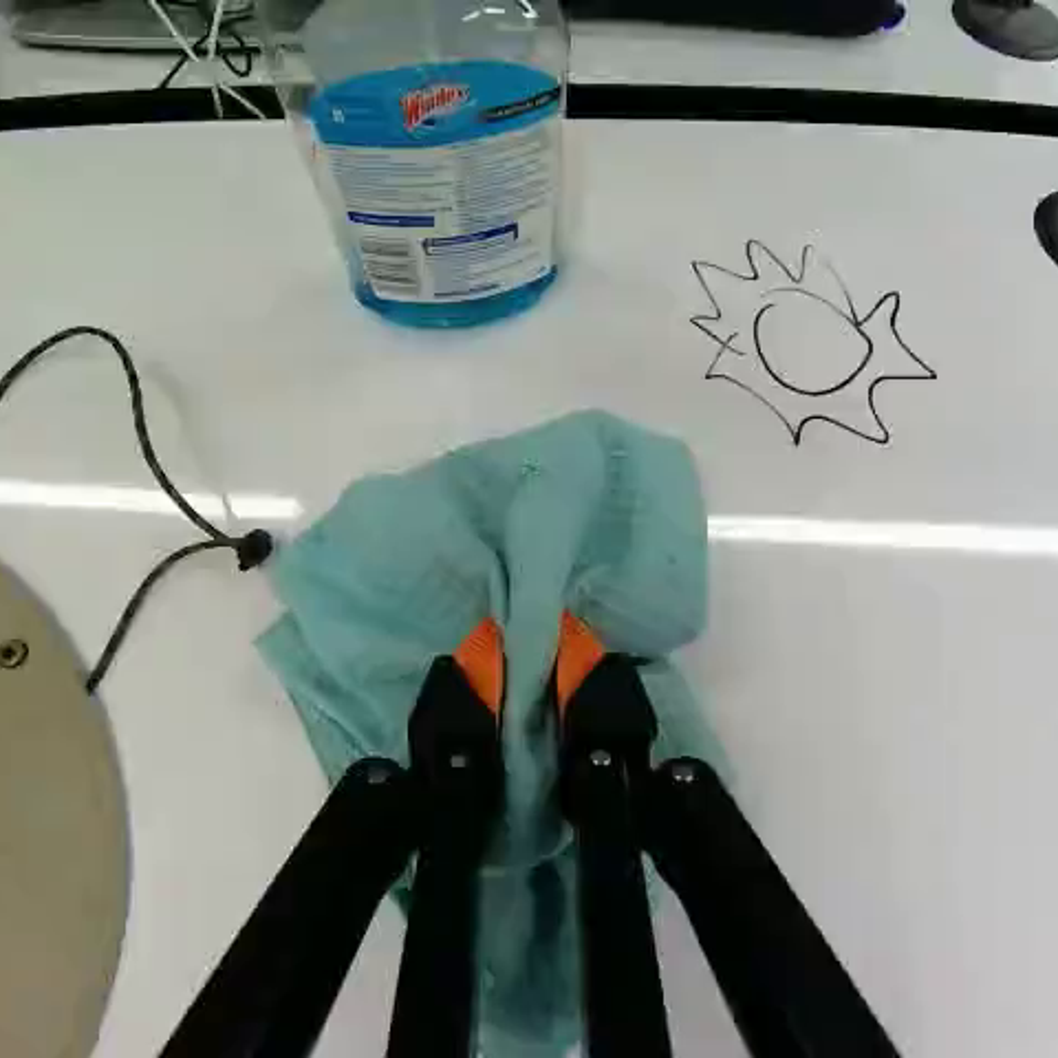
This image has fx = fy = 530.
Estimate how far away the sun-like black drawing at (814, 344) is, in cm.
29.0
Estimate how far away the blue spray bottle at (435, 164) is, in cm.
21.5
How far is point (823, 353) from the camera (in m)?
0.280
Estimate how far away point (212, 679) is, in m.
0.226
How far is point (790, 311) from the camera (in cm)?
28.9
